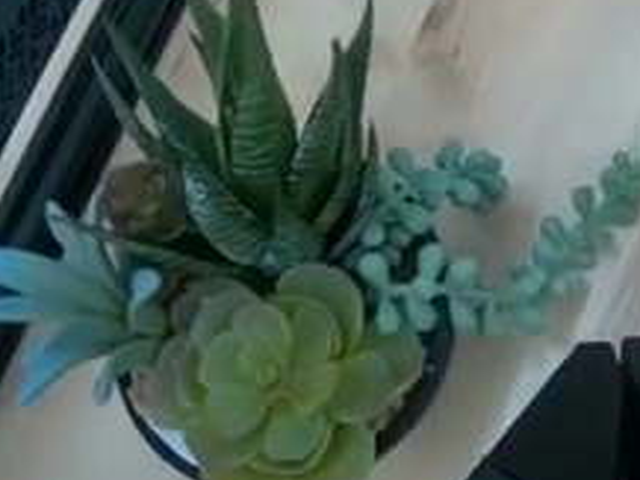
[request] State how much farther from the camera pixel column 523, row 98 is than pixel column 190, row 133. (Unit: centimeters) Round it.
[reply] 5
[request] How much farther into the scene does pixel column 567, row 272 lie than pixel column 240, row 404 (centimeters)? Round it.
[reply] 4
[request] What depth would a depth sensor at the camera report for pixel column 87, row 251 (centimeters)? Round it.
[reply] 27
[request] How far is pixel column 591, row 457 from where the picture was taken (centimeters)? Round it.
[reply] 7
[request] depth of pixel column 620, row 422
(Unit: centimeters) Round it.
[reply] 8
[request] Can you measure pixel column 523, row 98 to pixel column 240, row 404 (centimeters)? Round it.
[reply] 15
